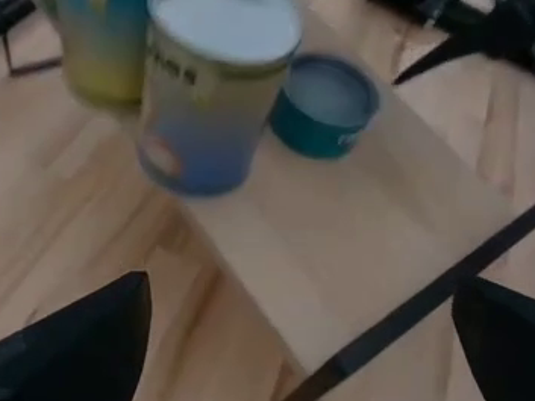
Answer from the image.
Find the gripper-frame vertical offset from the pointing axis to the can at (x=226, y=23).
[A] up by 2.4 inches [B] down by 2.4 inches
A
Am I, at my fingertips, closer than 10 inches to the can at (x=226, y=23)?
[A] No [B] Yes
B
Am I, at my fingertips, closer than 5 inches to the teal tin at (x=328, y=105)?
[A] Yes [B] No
B
